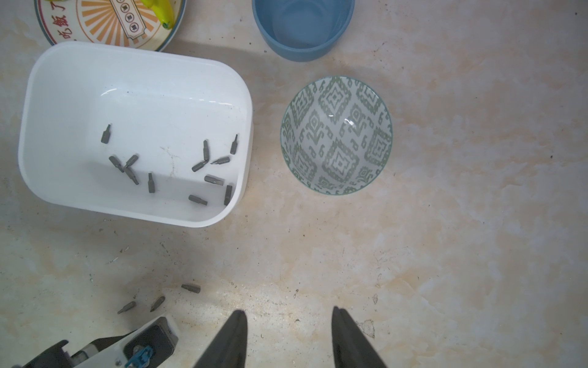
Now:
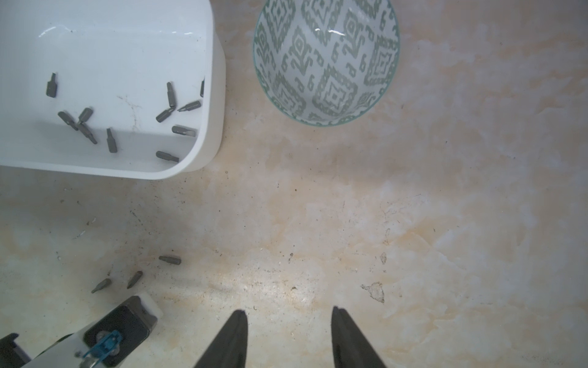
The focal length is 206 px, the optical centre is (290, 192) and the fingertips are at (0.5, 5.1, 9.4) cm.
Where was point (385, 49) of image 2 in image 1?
[381, 139]
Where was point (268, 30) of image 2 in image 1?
[292, 116]
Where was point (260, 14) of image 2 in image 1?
[287, 104]
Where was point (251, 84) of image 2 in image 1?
[272, 146]
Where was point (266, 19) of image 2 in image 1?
[291, 109]
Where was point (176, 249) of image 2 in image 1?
[197, 279]
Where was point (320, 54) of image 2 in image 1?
[330, 129]
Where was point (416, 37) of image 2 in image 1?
[407, 121]
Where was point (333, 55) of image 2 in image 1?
[340, 131]
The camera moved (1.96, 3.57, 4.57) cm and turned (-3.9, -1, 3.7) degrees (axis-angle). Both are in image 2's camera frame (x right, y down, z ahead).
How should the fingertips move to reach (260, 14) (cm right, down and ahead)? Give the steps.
Match in image 1: (287, 104)
Lens distortion: small
Corrected for the turn = (287, 104) rotated by (3.9, 1, -3.7) degrees = (284, 87)
Disparity in y = 87 - 14 = 73 px
Pixels from centre = 87 - 192 = -105 px
Depth = (focal length × move down - pixels from centre × move ahead) / disparity = (206 × 3.57 - (-105) × 4.57) / 73 = (735.42 - (-479.85)) / 73 = 1215.27 / 73 = 16.6 cm
Right of the camera ≈ -2.4 cm
Down from the camera ≈ -13.3 cm
Offset = (right, down, depth) - fingertips = (-2.4, -13.3, 16.6) - (0.5, 5.1, 9.4) = (-2.9, -18.4, 7.2) cm
Between the fingers? no
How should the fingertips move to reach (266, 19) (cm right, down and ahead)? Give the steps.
Match in image 1: (291, 109)
Lens distortion: small
Corrected for the turn = (291, 109) rotated by (3.9, 1, -3.7) degrees = (289, 92)
Disparity in y = 92 - 19 = 73 px
Pixels from centre = 92 - 192 = -100 px
Depth = (focal length × move down - pixels from centre × move ahead) / disparity = (206 × 3.57 - (-100) × 4.57) / 73 = (735.42 - (-457)) / 73 = 1192.42 / 73 = 16.3 cm
Right of the camera ≈ -1.9 cm
Down from the camera ≈ -12.7 cm
Offset = (right, down, depth) - fingertips = (-1.9, -12.7, 16.3) - (0.5, 5.1, 9.4) = (-2.4, -17.8, 6.9) cm
Between the fingers? no
